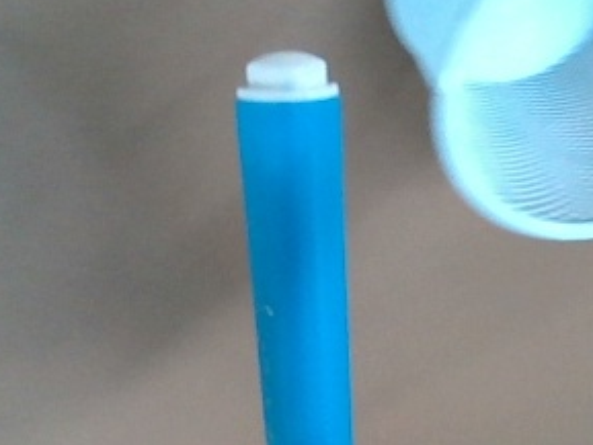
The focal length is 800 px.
Distance between point (124, 388) and point (35, 265) please
Answer in metres. Leave out the unit.
Answer:
0.076
Tell me how far into the scene point (267, 218) sits, measured from the camera. Answer in metres. Leave out the unit.
Answer:
0.118
How much farther into the scene does point (571, 48) lie than point (267, 66)? Answer in metres. Leave out the unit.
Answer:
0.172
Along the viewing direction, how far away is point (31, 144)? Answer in metres. Leave out the unit.
Answer:
0.304
Taking depth into account, what's the distance between point (31, 144) and point (267, 66)? Answer in metres. Leave out the unit.
Answer:
0.209
